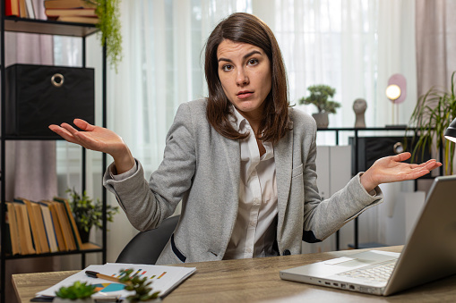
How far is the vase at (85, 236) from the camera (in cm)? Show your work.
Endpoints: (82, 229), (82, 243)
Physical size: about 7.0 cm
Size in the image = 243 - 229 = 14 px
Focal length: about 540 px
Depth = focal length * physical size / size in the image = 540 * 7.0 / 14 = 270.0 cm
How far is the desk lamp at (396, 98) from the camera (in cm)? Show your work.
Endpoints: (396, 73), (396, 124)
Physical size: about 32.2 cm
Size in the image = 124 - 73 = 51 px
Depth = focal length * physical size / size in the image = 540 * 32.2 / 51 = 340.9 cm
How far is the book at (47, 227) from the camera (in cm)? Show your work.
Endpoints: (43, 204), (55, 251)
Physical size: about 23.1 cm
Size in the image = sqrt((55 - 43)^2 + (251 - 204)^2) = 49 px
Depth = focal length * physical size / size in the image = 540 * 23.1 / 49 = 254.6 cm
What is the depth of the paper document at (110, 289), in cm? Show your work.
Endpoints: (36, 297), (195, 269)
Physical size: about 29.3 cm
Size in the image = sqrt((195 - 36)^2 + (297 - 269)^2) = 161 px
Depth = focal length * physical size / size in the image = 540 * 29.3 / 161 = 98.3 cm
